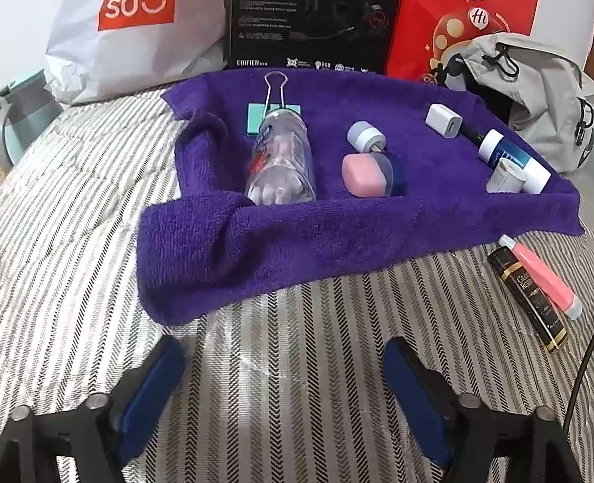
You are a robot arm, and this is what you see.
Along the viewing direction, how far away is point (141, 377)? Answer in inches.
About 3.0 inches from the camera.
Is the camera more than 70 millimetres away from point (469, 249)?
Yes.
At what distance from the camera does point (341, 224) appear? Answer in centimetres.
It's about 12.9 centimetres away.
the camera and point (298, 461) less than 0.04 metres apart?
No.
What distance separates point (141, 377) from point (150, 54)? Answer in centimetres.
32.6 centimetres or so.
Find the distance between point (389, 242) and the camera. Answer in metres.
0.140 metres from the camera.
